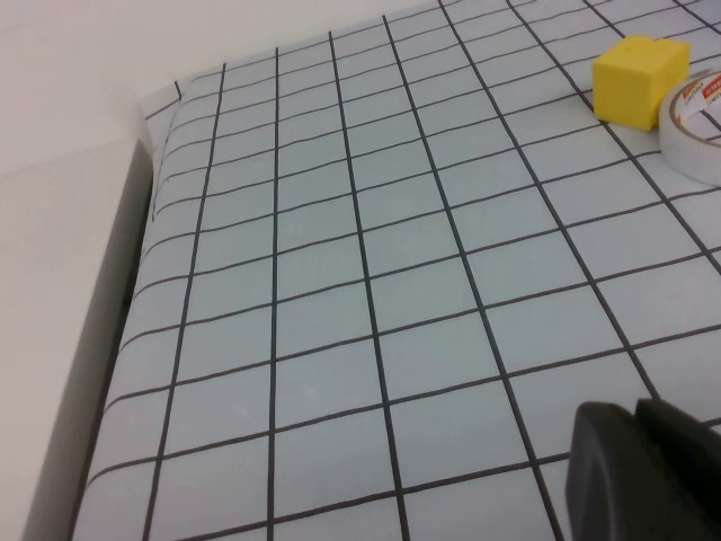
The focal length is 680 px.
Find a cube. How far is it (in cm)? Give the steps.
Location: (637, 72)
Edge pixels: (632, 127), (645, 36)
Size in the image = √((645 - 632)² + (127 - 36)²) = 92 px
True size ≈ 4.8 cm
Depth = focal length · true size / size in the image = 680 · 4.8 / 92 = 35.5 cm
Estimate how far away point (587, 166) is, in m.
0.371
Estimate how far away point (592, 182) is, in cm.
35.9
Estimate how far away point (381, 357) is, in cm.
31.3
